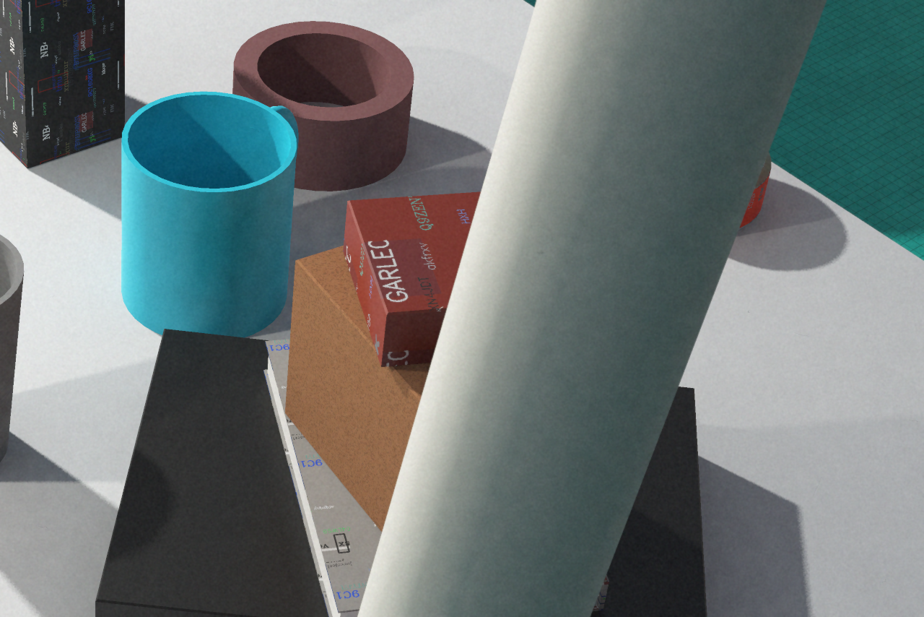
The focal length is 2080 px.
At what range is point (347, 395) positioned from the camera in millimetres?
877

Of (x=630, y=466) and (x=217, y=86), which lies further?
(x=217, y=86)

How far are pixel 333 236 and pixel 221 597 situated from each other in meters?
0.311

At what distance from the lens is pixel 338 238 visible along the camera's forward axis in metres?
1.139

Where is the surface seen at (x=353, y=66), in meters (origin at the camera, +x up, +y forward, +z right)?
(0.142, 1.218, -0.064)

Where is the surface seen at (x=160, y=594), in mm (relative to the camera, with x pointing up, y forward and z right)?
(-120, 873, -127)

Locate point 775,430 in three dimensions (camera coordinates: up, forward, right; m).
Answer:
(-0.062, 1.054, 0.159)

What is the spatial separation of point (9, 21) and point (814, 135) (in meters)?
1.518

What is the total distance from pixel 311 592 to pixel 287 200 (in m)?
0.234

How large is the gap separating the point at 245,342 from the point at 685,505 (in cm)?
22.6

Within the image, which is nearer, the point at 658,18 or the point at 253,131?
the point at 658,18

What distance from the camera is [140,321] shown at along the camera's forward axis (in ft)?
3.498

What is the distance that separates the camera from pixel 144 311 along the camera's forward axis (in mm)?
1059

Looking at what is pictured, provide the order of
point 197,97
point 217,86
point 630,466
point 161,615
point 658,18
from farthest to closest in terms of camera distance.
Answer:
1. point 217,86
2. point 197,97
3. point 161,615
4. point 630,466
5. point 658,18

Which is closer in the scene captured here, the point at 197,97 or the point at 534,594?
the point at 534,594

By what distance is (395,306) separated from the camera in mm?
819

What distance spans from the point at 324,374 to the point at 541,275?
15.89 inches

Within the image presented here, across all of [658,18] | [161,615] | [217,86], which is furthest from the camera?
[217,86]

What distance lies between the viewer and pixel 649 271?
19.28 inches

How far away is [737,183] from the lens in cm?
48.5

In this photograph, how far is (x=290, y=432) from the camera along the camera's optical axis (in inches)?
36.60

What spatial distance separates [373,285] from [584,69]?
37.6 cm

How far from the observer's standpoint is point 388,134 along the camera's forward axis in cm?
116.8
